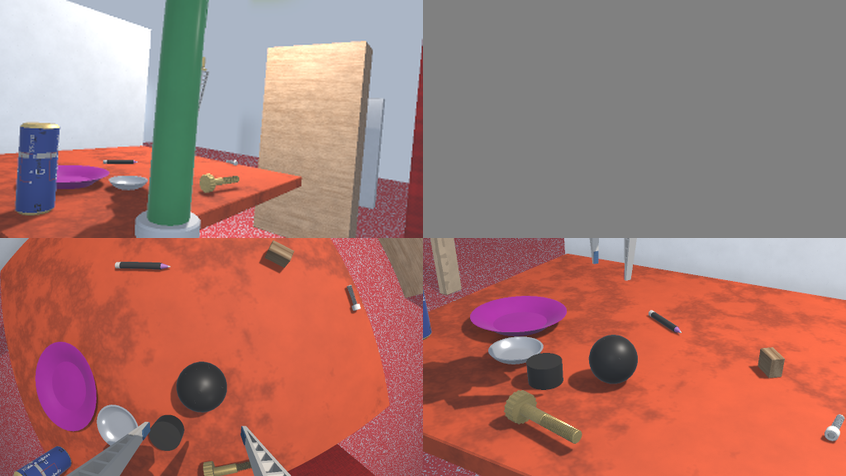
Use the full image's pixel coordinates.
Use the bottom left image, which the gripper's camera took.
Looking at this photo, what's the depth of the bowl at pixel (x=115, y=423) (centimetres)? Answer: 29.9
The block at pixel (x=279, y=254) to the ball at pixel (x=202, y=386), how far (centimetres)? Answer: 21.4
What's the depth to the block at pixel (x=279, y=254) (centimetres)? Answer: 25.3
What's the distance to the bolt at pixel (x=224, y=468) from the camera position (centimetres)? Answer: 27.5
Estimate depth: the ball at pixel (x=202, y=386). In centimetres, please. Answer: 22.9
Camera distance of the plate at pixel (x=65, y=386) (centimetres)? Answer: 30.0
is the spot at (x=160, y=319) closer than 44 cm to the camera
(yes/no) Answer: Yes.
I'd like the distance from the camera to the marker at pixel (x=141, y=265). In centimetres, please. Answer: 28.0
